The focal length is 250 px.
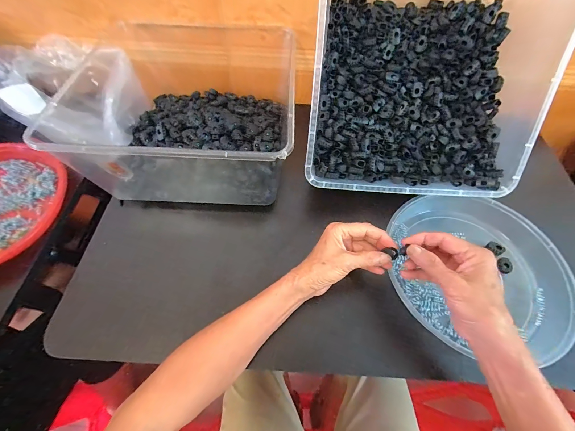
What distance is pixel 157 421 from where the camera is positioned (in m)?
0.226

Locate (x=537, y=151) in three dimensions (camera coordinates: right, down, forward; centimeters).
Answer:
(51.0, -13.1, 51.9)

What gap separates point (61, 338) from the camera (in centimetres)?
30.8

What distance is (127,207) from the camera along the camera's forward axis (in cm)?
40.5

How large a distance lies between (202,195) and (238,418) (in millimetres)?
392

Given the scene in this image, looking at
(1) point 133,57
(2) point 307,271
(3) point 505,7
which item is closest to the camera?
(2) point 307,271

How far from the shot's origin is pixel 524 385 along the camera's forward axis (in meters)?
0.220

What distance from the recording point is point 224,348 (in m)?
0.262

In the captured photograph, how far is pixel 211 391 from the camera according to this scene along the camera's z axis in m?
0.258

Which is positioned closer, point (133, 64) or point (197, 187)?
point (197, 187)

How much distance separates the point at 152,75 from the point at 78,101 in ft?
0.532

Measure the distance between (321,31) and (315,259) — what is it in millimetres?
266

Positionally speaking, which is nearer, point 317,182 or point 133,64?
point 317,182

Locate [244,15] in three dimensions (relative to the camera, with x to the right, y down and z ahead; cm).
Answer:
(-7.0, -32.6, 41.5)

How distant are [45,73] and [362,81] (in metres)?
0.576

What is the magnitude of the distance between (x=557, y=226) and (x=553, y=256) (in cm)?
18.6

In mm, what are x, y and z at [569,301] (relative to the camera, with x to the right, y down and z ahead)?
(356, 109, 321)

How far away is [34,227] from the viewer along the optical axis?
0.373 metres

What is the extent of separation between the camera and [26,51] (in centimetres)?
45.6

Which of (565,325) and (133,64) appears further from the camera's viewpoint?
(133,64)

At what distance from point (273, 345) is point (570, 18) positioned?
51.8cm

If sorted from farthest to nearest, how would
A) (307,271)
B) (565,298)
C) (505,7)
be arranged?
(505,7)
(565,298)
(307,271)

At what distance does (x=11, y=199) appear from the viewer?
1.317 feet
